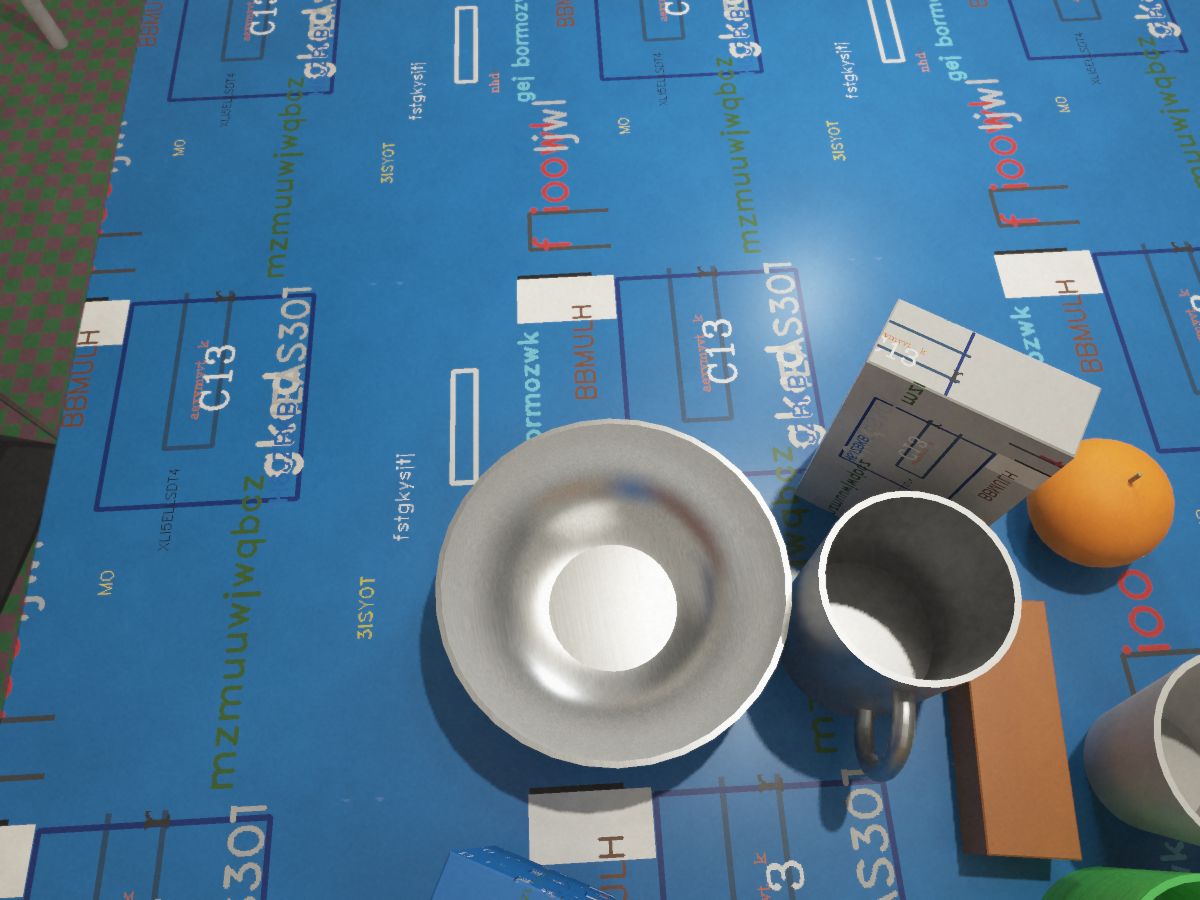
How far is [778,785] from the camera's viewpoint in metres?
0.48

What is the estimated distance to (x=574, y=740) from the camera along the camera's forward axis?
0.46 metres

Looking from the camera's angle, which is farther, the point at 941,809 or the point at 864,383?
the point at 941,809

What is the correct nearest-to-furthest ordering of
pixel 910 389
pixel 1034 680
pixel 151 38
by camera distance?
pixel 910 389, pixel 1034 680, pixel 151 38

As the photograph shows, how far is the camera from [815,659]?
0.44m

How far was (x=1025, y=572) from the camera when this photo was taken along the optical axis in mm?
521

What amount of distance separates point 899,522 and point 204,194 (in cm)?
52.1

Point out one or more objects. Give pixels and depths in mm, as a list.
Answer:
- block (1014,753): 450 mm
- mug (900,614): 508 mm

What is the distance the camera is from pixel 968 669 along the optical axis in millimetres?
411

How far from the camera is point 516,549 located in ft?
1.69

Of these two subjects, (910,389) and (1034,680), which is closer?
(910,389)

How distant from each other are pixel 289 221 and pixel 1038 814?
583 millimetres

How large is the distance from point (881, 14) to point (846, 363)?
0.32 metres

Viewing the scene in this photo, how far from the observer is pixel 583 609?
51.1cm

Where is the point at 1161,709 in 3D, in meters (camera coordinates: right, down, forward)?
(0.253, 0.117, 0.401)

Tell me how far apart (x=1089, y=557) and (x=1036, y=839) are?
151 mm

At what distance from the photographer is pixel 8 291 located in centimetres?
144.9

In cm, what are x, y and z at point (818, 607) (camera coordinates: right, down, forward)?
(10.0, 7.2, 40.7)
